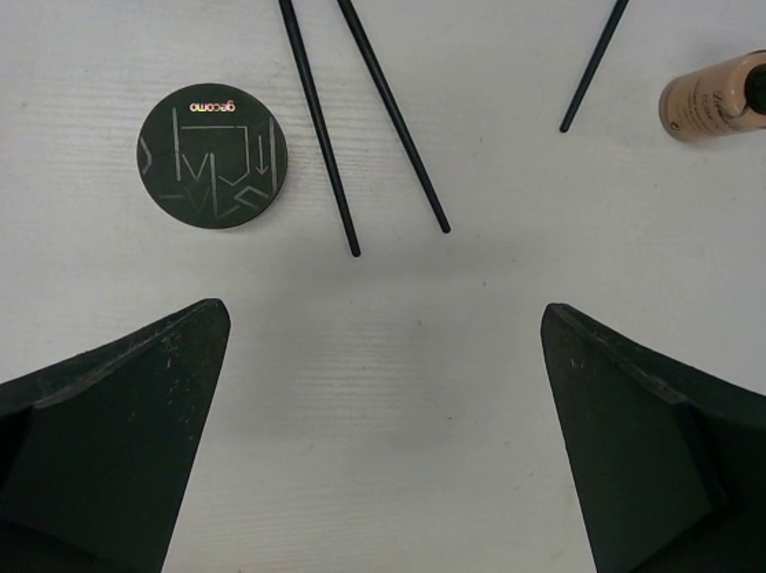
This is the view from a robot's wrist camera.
Suppose the picture is mirrored left-to-right. Is the tan bottle at x=719, y=96 then to the right or left of the round black jar at x=213, y=157? Format: JSON
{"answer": "left"}

If you traced a finger across the picture starting from its left side, would it hit the round black jar at x=213, y=157 after the tan bottle at x=719, y=96? Format: JSON
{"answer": "no"}

